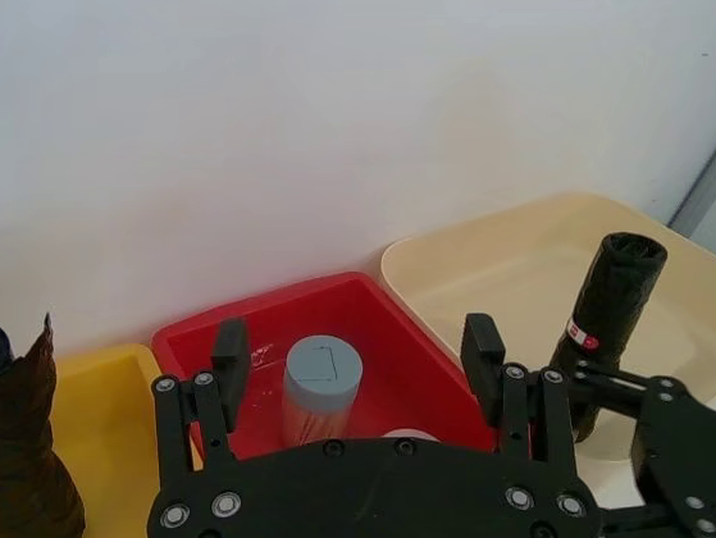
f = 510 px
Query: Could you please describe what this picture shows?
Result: A black gripper is in front of yellow, red and cream plastic bins by a pale wall, with a grey-lidded container in the red bin, a dark cylindrical object on the right and a dark brown wrapped object on the left.
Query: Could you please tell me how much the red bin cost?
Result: I'm sorry, but the price of the red bin can't be told from a photo.
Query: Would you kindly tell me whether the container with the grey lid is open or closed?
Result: It looks closed, with its grey lid in place on top.
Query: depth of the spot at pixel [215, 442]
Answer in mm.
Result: It's roughly 128mm from the lens.
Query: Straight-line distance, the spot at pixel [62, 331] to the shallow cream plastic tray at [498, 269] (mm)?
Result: It's about 430mm.
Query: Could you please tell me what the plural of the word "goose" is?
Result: The plural of "goose" is "geese".
